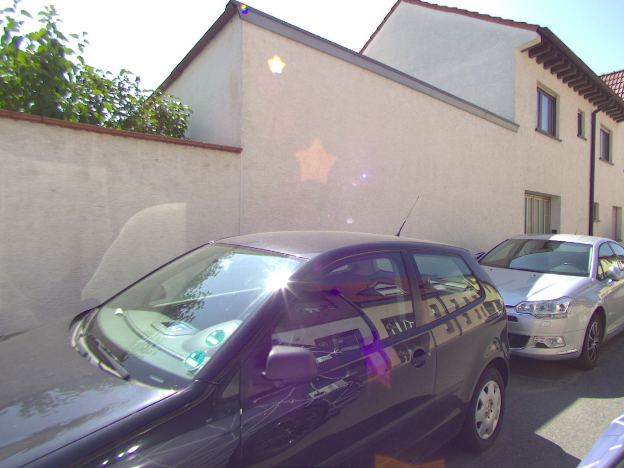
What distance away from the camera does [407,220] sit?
6.55 meters

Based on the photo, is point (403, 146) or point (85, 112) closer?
point (85, 112)

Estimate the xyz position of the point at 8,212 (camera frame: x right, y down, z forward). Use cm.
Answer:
(-245, -16, 315)

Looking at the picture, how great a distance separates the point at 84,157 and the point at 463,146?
21.5 feet

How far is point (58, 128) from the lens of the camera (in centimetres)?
336

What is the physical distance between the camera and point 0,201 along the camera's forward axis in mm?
3116

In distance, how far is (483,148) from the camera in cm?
811

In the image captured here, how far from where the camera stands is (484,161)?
27.0ft

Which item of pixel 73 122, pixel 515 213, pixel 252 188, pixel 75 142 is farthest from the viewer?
pixel 515 213

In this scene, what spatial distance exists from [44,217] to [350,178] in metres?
3.74

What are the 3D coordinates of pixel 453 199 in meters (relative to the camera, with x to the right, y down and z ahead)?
(2.73, -0.63, 7.44)

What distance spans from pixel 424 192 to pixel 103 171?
5060mm

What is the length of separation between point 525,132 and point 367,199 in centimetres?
605

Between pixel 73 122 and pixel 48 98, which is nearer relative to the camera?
pixel 48 98

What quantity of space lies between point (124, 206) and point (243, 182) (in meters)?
1.34

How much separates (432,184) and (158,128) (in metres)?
4.72

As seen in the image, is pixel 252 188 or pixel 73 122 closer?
pixel 73 122

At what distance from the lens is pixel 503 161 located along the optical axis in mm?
8769

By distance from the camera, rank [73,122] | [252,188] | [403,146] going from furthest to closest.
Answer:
[403,146], [252,188], [73,122]

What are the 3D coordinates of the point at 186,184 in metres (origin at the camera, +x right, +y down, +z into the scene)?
(-1.34, -0.51, 4.11)

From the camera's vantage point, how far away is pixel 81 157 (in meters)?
3.48

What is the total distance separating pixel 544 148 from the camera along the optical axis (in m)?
10.4

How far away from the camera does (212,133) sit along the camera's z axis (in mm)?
5085
